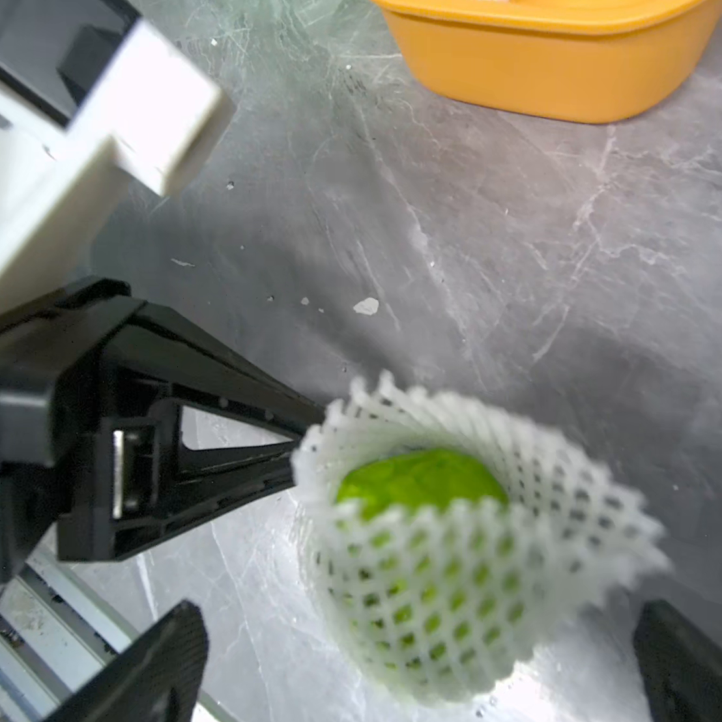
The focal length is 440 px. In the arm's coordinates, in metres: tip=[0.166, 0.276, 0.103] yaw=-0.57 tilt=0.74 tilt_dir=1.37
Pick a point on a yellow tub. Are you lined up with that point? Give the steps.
Yellow tub: at (578, 58)
Spot straight below the gripper: (480, 557)
Offset right in the picture ≈ 0.048 m
Offset up in the picture ≈ 0.172 m
Picture right, in the arm's axes = (cos(yaw), sin(yaw)) = (cos(-0.57), sin(-0.57)) = (0.842, -0.540)
Picture up, in the arm's axes = (-sin(yaw), cos(yaw)) = (0.540, 0.842)
Move = offset right * picture right + offset up * picture up = 0.048 * (0.842, -0.540) + 0.172 * (0.540, 0.842) = (0.133, 0.119) m
New position = tip + move = (0.166, 0.276) + (0.133, 0.119) = (0.299, 0.395) m
Distance to move = sqrt(0.133^2 + 0.119^2) = 0.178 m
Lined up (within 0.02 m)? 0.178 >= 0.02, so no
